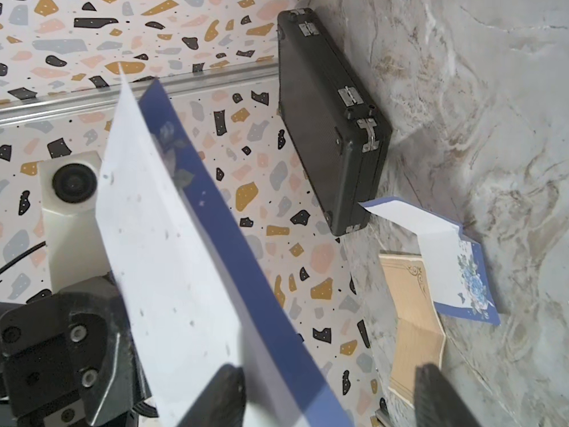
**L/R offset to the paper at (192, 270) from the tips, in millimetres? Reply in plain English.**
The left-right offset of the paper at (192, 270) with respect to the end effector is 39mm to the left.

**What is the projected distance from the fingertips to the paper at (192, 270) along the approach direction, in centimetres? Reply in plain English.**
Along where the gripper points, the separation between its tips and the paper at (192, 270) is 2cm.

